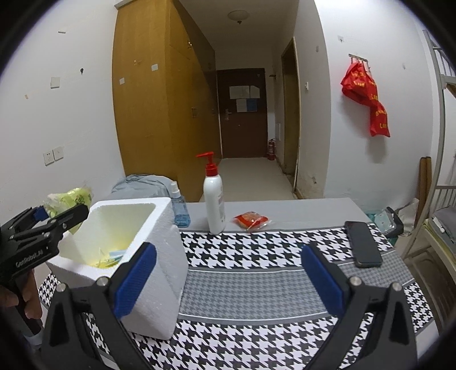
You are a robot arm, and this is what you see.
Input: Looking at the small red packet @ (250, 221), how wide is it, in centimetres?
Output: Roughly 7.7 centimetres.
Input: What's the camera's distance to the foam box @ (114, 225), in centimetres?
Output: Roughly 27.8 centimetres.
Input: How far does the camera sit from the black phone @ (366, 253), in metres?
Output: Roughly 0.285 metres.
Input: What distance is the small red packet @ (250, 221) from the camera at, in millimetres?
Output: Roughly 435 millimetres.
